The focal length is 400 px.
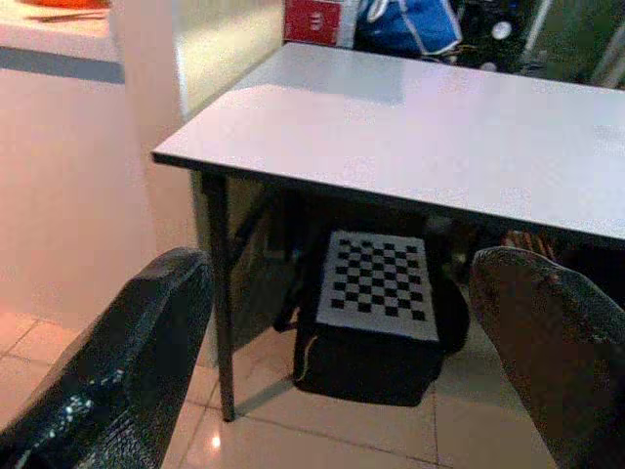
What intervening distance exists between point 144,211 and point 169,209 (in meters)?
0.060

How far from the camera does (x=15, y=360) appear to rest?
37.10 inches

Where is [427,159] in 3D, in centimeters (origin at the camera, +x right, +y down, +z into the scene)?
(15.0, -9.4, 51.6)

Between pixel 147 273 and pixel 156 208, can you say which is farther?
pixel 156 208

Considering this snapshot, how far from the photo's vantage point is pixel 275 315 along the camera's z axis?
1.136 metres

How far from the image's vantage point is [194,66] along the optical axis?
61.0 centimetres

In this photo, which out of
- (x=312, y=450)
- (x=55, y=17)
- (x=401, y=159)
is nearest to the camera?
(x=401, y=159)

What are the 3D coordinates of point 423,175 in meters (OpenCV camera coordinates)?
(0.135, -0.068, 0.481)

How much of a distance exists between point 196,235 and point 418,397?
2.141 feet

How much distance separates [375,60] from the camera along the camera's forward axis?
90.2 centimetres

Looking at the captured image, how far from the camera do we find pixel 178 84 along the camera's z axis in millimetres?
581

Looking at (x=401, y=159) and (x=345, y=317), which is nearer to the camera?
(x=401, y=159)

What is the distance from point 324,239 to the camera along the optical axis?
3.638ft

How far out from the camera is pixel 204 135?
0.508m

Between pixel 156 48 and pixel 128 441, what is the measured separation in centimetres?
60.7

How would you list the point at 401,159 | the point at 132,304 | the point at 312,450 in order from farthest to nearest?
the point at 312,450 → the point at 401,159 → the point at 132,304

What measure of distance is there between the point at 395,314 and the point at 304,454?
368 millimetres

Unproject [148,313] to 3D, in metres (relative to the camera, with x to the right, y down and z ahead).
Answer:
(-0.028, 0.014, 0.068)

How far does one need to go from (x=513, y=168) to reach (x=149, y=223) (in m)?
0.634

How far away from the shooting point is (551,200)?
18.39 inches

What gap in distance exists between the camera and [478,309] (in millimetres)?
101

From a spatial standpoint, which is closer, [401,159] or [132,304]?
[132,304]

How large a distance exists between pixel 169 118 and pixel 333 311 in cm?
54.0
